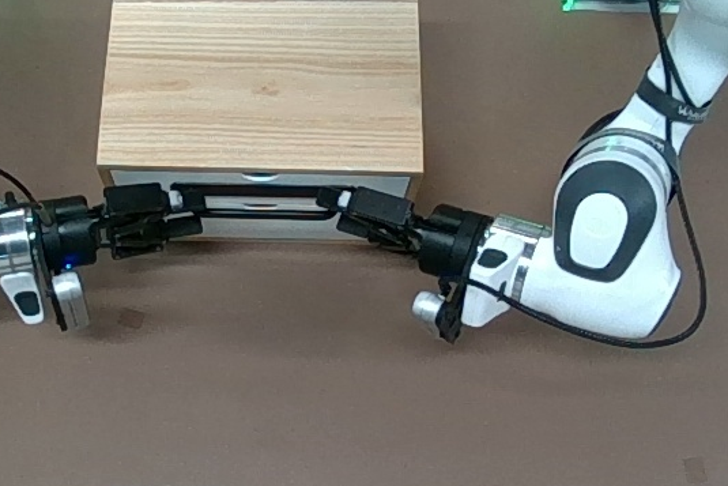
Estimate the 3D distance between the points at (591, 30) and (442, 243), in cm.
56.2
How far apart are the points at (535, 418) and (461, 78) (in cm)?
47.7
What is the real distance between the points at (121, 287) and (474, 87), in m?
0.549
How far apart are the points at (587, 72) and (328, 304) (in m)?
0.491
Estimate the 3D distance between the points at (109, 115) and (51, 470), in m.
0.420
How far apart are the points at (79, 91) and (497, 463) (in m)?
0.734
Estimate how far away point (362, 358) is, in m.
1.092
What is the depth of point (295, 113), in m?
0.958
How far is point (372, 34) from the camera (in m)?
0.990
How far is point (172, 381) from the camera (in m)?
1.084
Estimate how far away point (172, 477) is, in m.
1.046
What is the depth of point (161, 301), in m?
1.121
